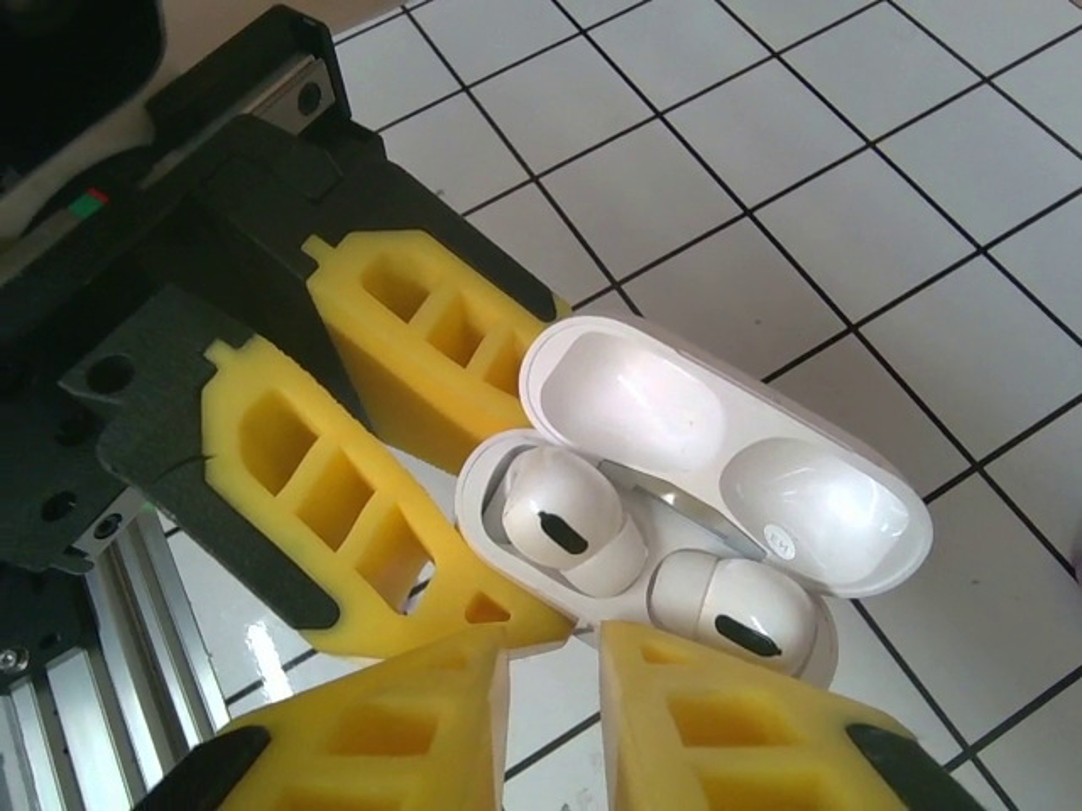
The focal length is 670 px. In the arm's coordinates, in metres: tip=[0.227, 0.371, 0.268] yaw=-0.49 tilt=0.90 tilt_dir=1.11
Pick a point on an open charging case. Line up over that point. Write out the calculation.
Open charging case: at (677, 490)
Going straight down, the gripper lands at: (555, 659)
Offset right in the picture ≈ 0.018 m
Offset up in the picture ≈ 0.021 m
Picture right, in the arm's axes = (cos(yaw), sin(yaw)) = (cos(-0.49), sin(-0.49)) = (0.882, -0.471)
Picture up, in the arm's axes = (-sin(yaw), cos(yaw)) = (0.471, 0.882)
Move = offset right × picture right + offset up × picture up = 0.018 × (0.882, -0.471) + 0.021 × (0.471, 0.882) = (0.026, 0.010) m
New position = tip + move = (0.227, 0.371) + (0.026, 0.010) = (0.253, 0.381) m
Length of the move = √(0.026² + 0.010²) = 0.028 m
Lined up before the move (within 0.02 m)? 0.028 ≥ 0.02, so no
